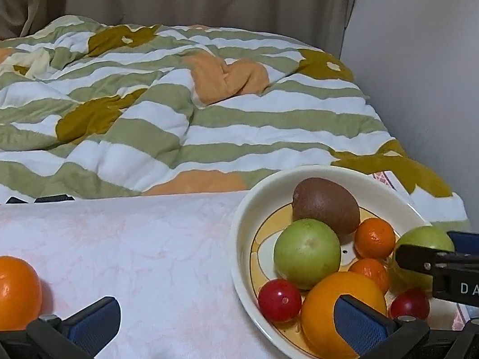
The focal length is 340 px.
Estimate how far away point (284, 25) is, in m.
1.22
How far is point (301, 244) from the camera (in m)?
0.23
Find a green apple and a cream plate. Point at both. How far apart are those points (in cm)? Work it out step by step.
Green apple: pixel (308, 251), depth ≈ 22.7 cm
Cream plate: pixel (263, 213), depth ≈ 28.7 cm
Gap in the image plane ≈ 3.8 cm
Depth gap = 28.7 − 22.7 = 6.0 cm
Total distance = √(gap in the image plane² + depth gap²) = √(3.8² + 6.0²) = 7.1 cm
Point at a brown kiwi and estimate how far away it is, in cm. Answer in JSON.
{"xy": [320, 199], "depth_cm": 26.8}
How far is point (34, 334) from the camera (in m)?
0.08
